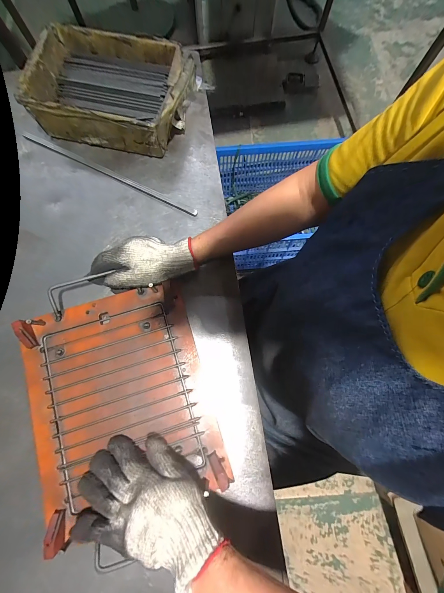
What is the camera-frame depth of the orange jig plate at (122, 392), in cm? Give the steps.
Opposite edges: (167, 282), (45, 559)
Real size across the line of sight: about 43.4 cm
Size in the image = sqrt((167 - 45)^2 + (559 - 282)^2) = 303 px
Focal length: about 250 px
Depth = focal length * real size / size in the image = 250 * 43.4 / 303 = 35.8 cm
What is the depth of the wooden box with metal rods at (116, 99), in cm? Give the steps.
Opposite edges: (19, 75), (184, 106)
Real size across the line of sight: about 29.6 cm
Size in the image = sqrt((184 - 19)^2 + (106 - 75)^2) = 168 px
Depth = focal length * real size / size in the image = 250 * 29.6 / 168 = 44.0 cm
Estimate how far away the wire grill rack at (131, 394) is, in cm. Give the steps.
Opposite edges: (68, 307), (67, 545)
Real size across the line of sight: about 34.7 cm
Size in the image = sqrt((68 - 67)^2 + (545 - 307)^2) = 238 px
Depth = focal length * real size / size in the image = 250 * 34.7 / 238 = 36.4 cm
